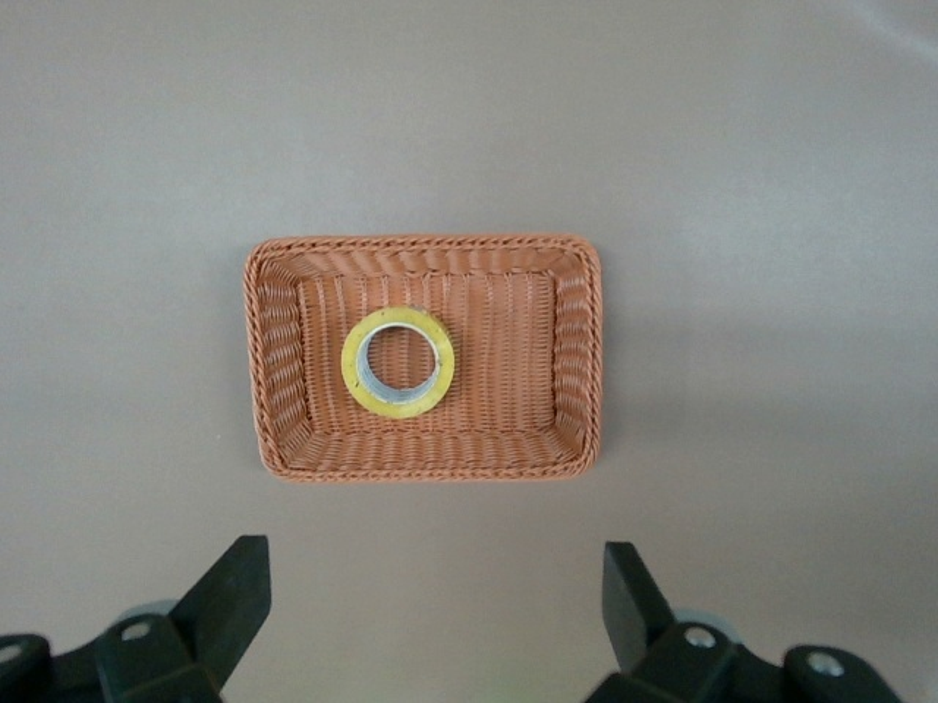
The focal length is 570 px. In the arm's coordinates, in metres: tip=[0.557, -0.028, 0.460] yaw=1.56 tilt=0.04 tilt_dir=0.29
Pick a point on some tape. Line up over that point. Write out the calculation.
Tape: at (375, 396)
Spot straight below the gripper: (459, 362)
Offset right in the image ≈ -0.084 m
Offset up in the image ≈ -0.026 m
Image right, in the arm's axes = (cos(yaw), sin(yaw)) = (cos(1.56), sin(1.56)) = (0.011, 1.000)
Image up, in the arm's axes = (-sin(yaw), cos(yaw)) = (-1.000, 0.011)
Move = offset right · image right + offset up · image up = -0.084 · (0.011, 1.000) + (-0.026) · (-1.000, 0.011) = (0.025, -0.084) m
Target = tip + move = (0.557, -0.028) + (0.025, -0.084) = (0.582, -0.112) m
Length of the move = √(0.025² + (-0.084)²) = 0.088 m
Lined up already (within 0.02 m)? 0.088 ≥ 0.02, so no
